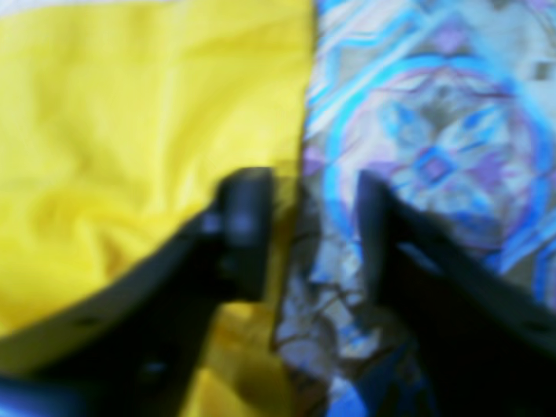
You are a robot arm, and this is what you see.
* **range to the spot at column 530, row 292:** 11.4 centimeters
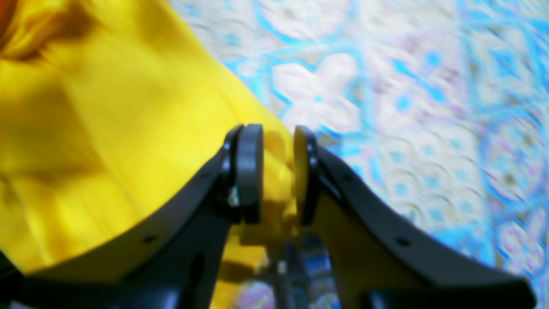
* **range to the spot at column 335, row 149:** 20.2 centimeters
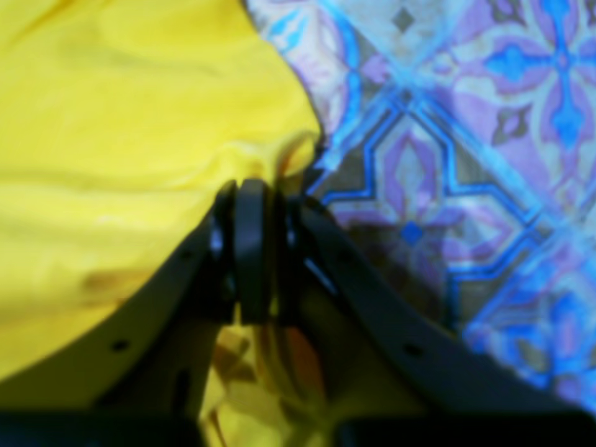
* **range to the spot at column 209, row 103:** 12.3 centimeters
